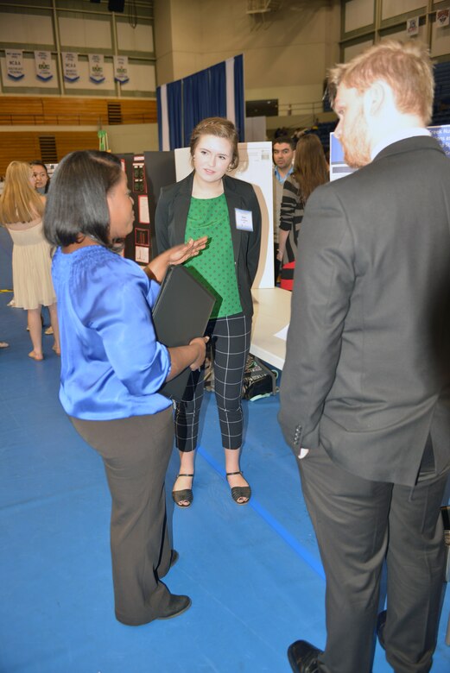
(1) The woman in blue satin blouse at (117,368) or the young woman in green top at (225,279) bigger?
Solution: the young woman in green top
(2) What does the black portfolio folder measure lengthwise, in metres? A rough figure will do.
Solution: 0.5 m
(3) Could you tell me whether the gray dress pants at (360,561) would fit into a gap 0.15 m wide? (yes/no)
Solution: no
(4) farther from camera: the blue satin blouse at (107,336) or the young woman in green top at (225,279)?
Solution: the young woman in green top
